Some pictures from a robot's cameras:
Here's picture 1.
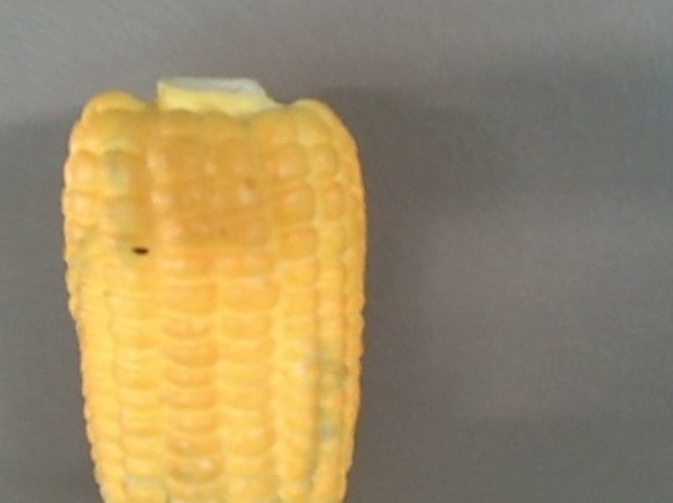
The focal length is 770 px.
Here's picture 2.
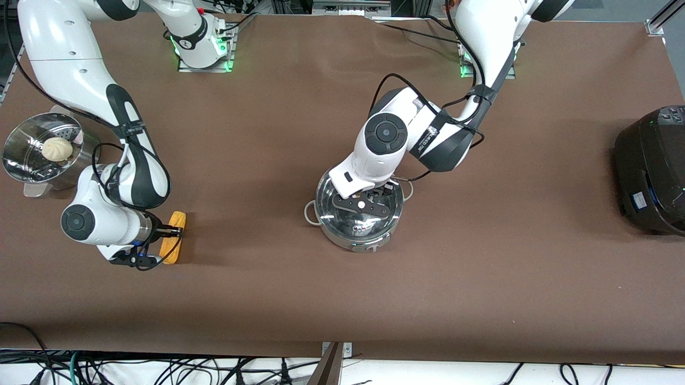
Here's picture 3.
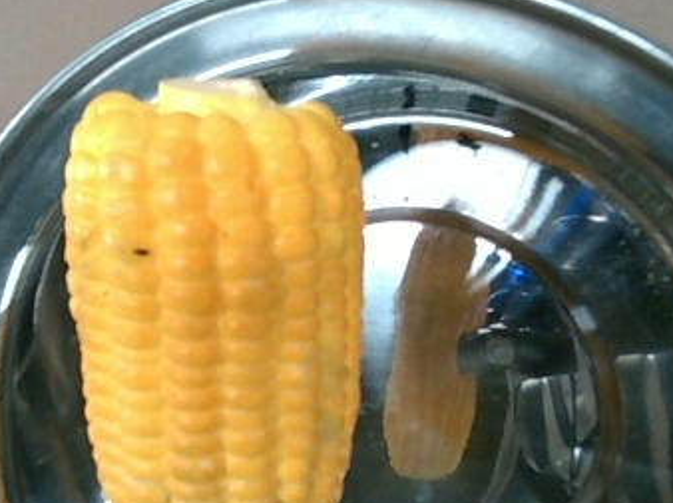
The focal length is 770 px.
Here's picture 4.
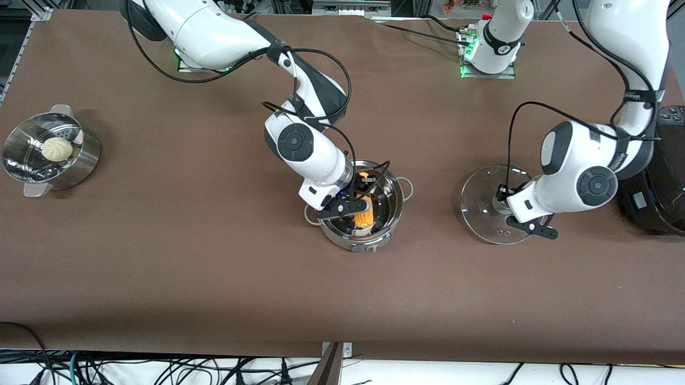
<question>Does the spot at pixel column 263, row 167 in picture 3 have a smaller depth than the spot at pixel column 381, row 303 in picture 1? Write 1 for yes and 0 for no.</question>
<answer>1</answer>
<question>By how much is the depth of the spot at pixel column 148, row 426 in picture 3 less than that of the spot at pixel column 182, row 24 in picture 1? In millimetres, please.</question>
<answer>44 mm</answer>
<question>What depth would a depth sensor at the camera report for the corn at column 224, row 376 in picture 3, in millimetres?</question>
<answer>~110 mm</answer>
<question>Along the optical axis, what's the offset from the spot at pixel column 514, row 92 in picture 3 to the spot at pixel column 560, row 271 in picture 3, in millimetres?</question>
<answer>~55 mm</answer>
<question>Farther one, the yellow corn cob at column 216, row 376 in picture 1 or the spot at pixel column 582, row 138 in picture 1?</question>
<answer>the spot at pixel column 582, row 138 in picture 1</answer>
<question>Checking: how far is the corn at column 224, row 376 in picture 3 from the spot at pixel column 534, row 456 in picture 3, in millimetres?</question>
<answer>~157 mm</answer>
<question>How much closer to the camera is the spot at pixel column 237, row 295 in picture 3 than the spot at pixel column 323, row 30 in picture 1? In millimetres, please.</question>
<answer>50 mm</answer>
